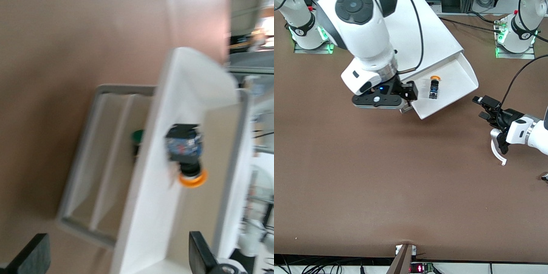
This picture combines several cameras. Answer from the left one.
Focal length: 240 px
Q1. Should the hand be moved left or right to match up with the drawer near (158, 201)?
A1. right

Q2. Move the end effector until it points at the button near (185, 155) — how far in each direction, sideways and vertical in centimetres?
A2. right by 7.2, then up by 4.3

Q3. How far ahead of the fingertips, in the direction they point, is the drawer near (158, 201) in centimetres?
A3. 13.2

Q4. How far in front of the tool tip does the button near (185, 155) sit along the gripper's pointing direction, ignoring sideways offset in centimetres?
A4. 13.0

